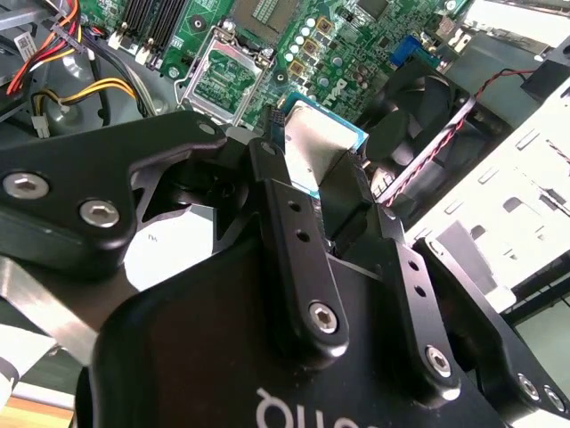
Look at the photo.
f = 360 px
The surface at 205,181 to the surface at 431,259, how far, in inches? 3.1
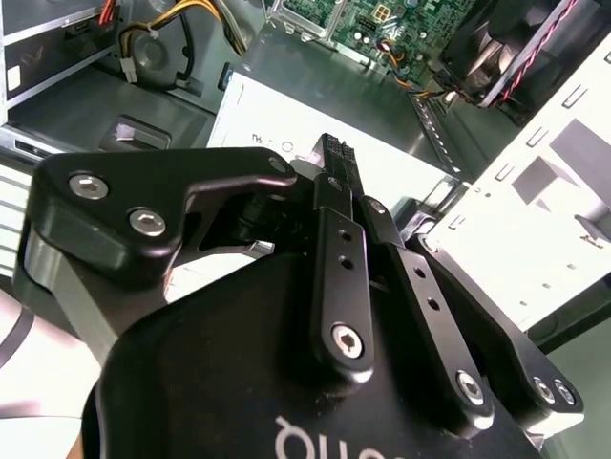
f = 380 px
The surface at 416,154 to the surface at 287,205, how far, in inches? 4.9
